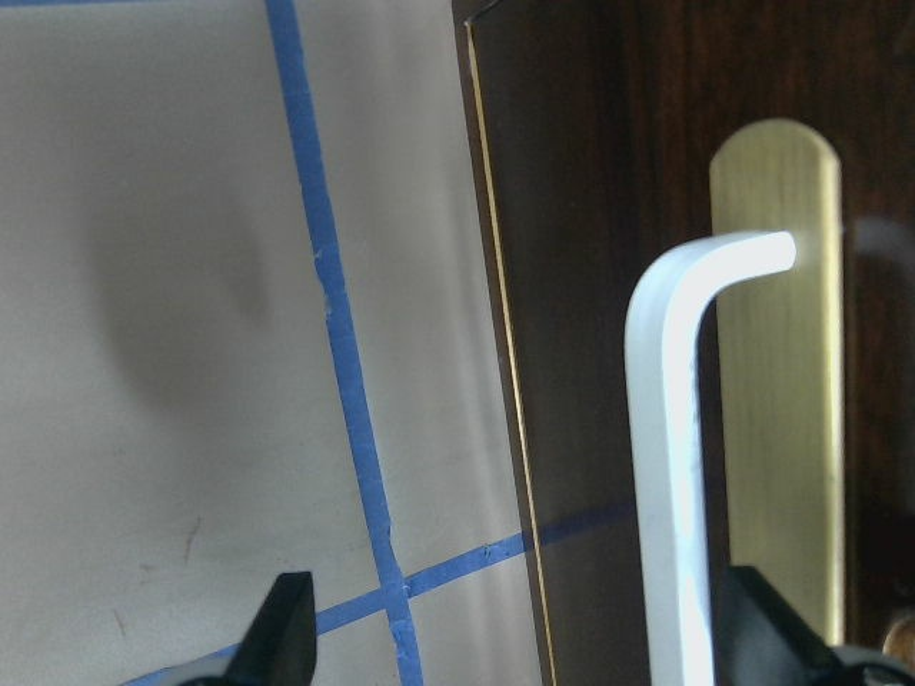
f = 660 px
wrist view, how much up or down to line the jaws with the white bent handle (m)? Answer in a sentence.
=> Moving 0.072 meters up aligns it.
lateral offset of the white bent handle from the gripper fingers (m)? Tell me briefly.
=> Approximately 0.027 meters right.
